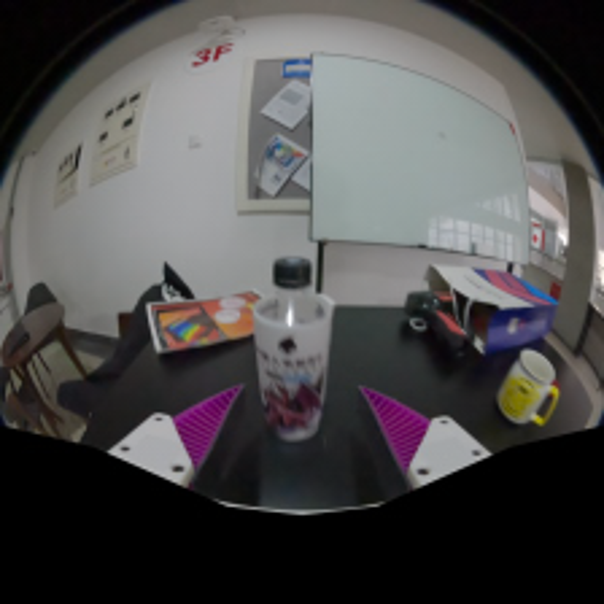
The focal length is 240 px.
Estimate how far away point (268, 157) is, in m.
1.036
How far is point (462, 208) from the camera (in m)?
0.739
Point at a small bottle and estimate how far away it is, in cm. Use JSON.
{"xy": [292, 327], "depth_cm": 17.1}
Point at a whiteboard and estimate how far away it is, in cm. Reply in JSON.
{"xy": [400, 155], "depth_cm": 69.3}
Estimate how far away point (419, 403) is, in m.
0.272
